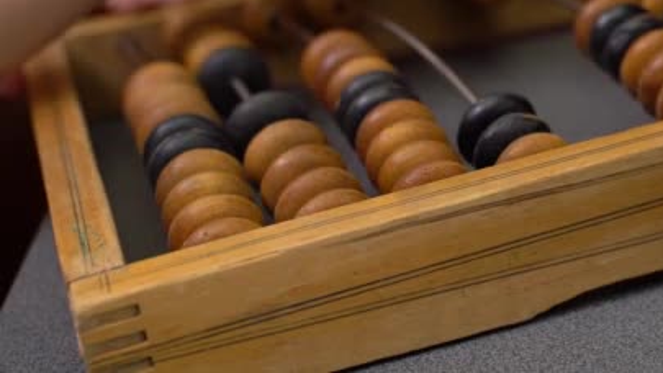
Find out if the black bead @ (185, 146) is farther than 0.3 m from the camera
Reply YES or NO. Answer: YES
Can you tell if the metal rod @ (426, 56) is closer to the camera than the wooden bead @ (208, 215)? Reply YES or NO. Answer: NO
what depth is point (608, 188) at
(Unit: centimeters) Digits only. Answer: 47.3
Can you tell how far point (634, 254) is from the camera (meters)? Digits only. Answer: 0.484
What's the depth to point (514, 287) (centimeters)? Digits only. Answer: 47.4
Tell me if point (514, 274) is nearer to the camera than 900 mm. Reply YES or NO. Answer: YES
